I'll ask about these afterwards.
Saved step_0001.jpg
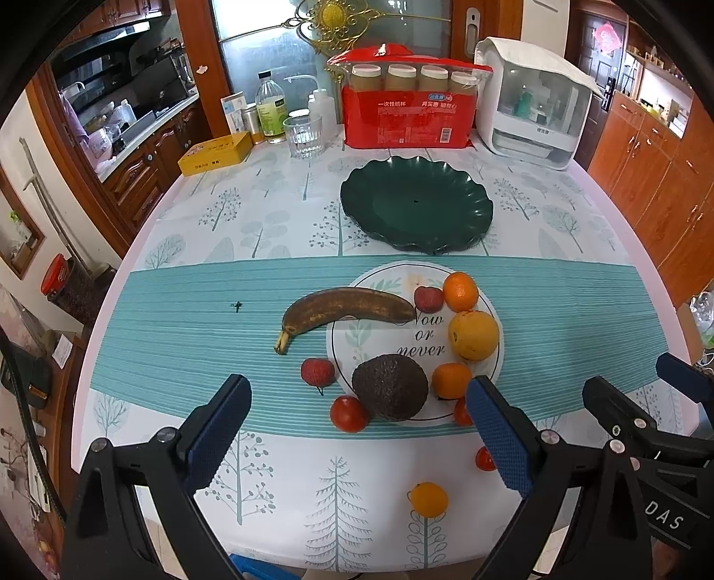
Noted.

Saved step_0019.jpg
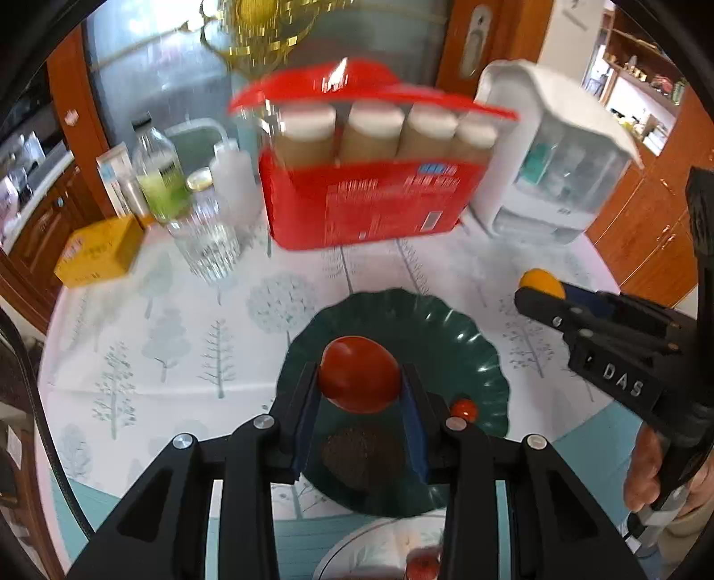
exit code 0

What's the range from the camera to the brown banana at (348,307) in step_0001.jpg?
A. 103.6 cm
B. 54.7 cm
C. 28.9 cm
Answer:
C.
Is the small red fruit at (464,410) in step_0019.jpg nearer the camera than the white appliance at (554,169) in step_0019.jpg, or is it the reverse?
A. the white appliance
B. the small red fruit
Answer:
B.
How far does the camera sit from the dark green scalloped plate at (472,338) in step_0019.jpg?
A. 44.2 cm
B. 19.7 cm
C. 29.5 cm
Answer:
C.
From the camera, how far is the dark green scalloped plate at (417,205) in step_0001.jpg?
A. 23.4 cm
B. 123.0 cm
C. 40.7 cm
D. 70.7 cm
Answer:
C.
